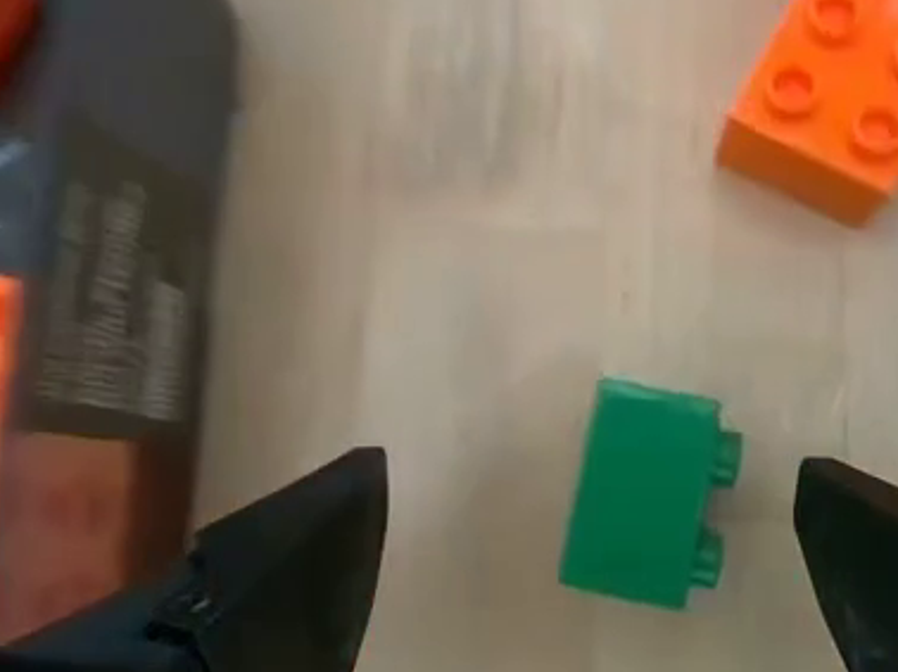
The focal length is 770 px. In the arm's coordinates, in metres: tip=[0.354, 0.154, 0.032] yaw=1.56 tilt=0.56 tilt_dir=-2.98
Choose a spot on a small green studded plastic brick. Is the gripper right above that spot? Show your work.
Small green studded plastic brick: at (649, 495)
Where the gripper would land: (605, 494)
Offset right in the picture ≈ 0.007 m
Offset up in the picture ≈ 0.000 m
Picture right, in the arm's axes = (cos(yaw), sin(yaw)) = (cos(1.56), sin(1.56)) = (0.011, 1.000)
Picture up, in the arm's axes = (-sin(yaw), cos(yaw)) = (-1.000, 0.011)
Move = offset right × picture right + offset up × picture up = 0.007 × (0.011, 1.000) + 0.000 × (-1.000, 0.011) = (0.000, 0.007) m
Goal = tip + move = (0.354, 0.154) + (0.000, 0.007) = (0.354, 0.161) m
Distance to move = √(0.000² + 0.007²) = 0.007 m
Lined up (within 0.02 m)? 0.007 < 0.02, so yes
